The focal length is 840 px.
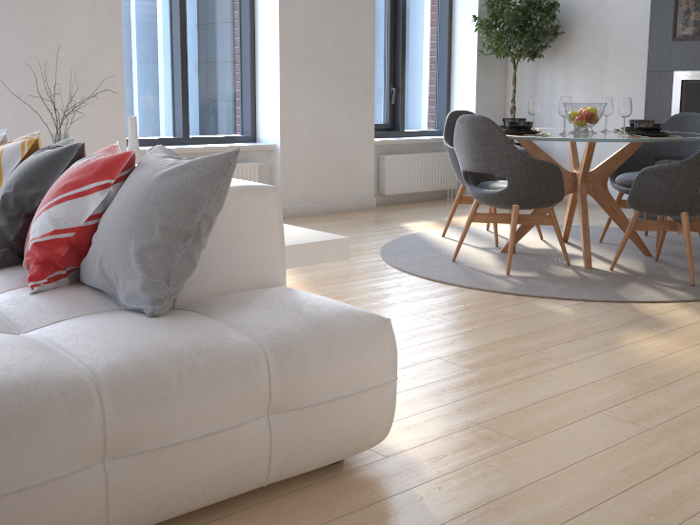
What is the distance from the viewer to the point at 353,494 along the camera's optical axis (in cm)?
216

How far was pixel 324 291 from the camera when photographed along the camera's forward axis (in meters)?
4.35

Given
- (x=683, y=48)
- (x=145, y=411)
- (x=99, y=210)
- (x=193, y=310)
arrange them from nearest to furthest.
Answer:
(x=145, y=411)
(x=193, y=310)
(x=99, y=210)
(x=683, y=48)

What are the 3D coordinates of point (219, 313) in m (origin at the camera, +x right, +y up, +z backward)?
(-0.34, -0.13, -2.23)

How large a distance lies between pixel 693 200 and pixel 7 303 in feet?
11.5

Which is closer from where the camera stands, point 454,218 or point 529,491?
point 529,491

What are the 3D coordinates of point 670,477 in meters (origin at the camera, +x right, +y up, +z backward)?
(0.85, -0.57, -2.24)

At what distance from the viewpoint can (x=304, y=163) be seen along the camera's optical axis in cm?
692

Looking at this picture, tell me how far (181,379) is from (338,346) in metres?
0.44

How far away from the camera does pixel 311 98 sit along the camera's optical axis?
271 inches

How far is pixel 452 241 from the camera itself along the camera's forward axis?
18.9ft

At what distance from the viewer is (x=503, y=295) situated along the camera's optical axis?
4.25m

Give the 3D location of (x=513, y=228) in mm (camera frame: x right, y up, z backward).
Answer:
(921, 193, -4723)

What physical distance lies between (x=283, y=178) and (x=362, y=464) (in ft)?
15.4

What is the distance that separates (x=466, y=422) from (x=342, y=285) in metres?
1.94

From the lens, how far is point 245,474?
2.04 metres

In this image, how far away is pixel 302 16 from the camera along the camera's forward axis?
263 inches

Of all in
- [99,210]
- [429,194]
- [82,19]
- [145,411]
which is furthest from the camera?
[429,194]

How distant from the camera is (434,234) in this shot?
6044mm

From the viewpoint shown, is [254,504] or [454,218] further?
[454,218]

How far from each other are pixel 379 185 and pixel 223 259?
5249 mm

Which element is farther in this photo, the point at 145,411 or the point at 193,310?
the point at 193,310

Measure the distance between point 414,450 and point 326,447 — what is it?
349mm
